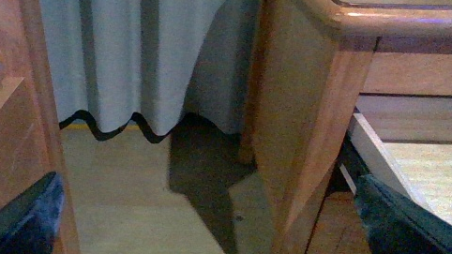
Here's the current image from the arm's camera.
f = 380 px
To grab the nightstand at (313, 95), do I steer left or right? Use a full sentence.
In this image, the nightstand at (313, 95) sits on the gripper's right.
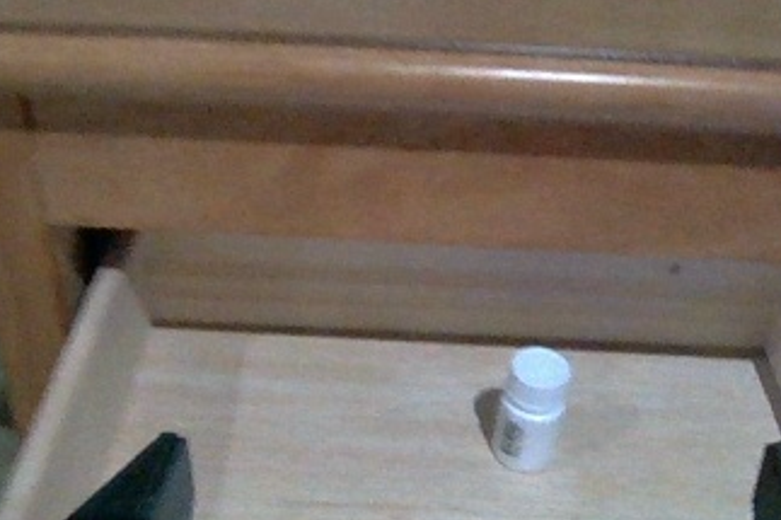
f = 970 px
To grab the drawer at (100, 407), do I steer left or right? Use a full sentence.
In this image, the drawer at (100, 407) sits on the gripper's left.
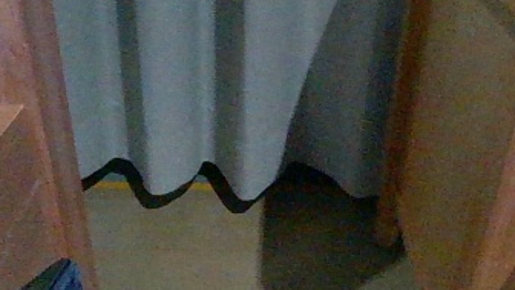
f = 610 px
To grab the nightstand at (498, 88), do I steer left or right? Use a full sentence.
In this image, the nightstand at (498, 88) sits on the gripper's right.
